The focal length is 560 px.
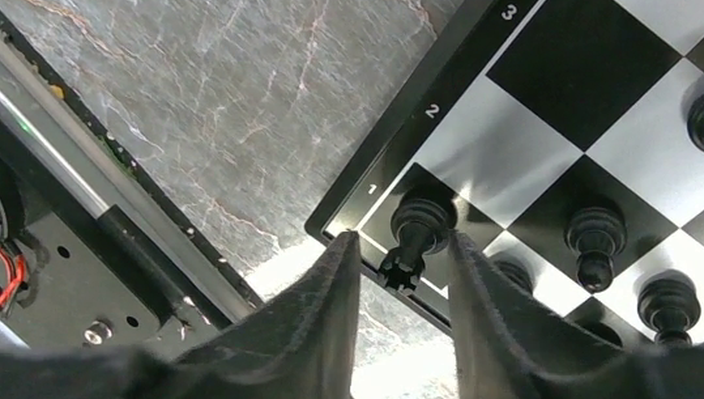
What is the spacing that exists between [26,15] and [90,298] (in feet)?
0.392

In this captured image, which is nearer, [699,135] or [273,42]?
[699,135]

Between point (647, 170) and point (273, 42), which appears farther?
point (273, 42)

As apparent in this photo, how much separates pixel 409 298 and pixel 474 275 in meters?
0.076

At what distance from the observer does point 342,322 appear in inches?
4.12

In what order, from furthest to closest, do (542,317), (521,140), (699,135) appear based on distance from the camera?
(521,140) > (699,135) > (542,317)

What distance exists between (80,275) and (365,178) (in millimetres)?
151

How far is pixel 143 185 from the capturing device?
0.228m

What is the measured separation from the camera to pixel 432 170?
0.154 m

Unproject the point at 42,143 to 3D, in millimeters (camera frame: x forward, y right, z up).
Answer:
(231, -120, 22)

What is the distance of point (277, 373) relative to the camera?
62 mm

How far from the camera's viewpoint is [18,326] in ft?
0.959

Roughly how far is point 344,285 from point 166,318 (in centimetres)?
16.6

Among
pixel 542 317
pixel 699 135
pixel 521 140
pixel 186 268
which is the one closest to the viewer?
pixel 542 317

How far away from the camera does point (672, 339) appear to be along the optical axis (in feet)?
0.465

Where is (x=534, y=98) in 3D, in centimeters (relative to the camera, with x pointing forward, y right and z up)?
(13.3, 4.5, 2.5)

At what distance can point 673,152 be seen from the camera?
0.416ft

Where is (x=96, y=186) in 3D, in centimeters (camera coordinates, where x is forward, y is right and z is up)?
(23.7, -10.2, 0.6)

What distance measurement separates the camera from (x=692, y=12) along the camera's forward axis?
111 millimetres

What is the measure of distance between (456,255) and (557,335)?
0.045 m

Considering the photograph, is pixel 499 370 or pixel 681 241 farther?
pixel 681 241

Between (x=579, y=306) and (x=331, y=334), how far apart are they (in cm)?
9.8

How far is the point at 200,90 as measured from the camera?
0.190 meters
